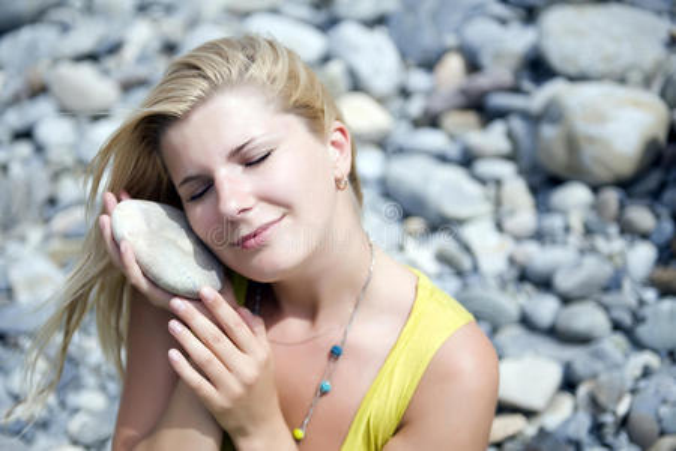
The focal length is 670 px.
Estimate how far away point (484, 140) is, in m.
4.918
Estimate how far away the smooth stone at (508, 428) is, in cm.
321.2
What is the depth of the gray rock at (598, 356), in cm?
345.3
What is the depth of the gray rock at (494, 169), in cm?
482.4
